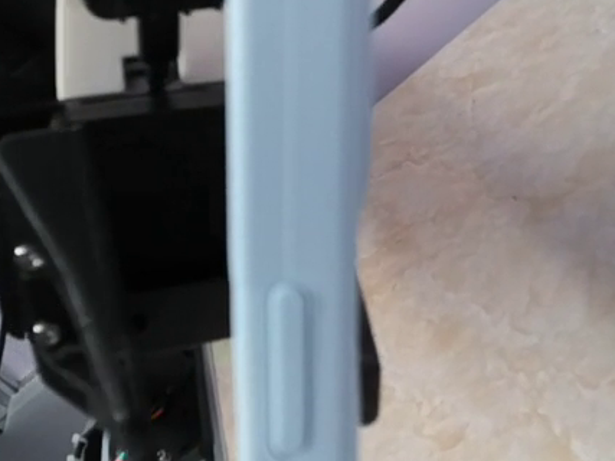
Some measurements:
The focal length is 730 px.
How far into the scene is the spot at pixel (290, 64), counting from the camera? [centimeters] 6.7
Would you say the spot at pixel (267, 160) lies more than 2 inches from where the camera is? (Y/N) Y
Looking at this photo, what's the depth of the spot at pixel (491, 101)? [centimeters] 56.4
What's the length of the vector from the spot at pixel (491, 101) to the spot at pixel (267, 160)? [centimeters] 52.5
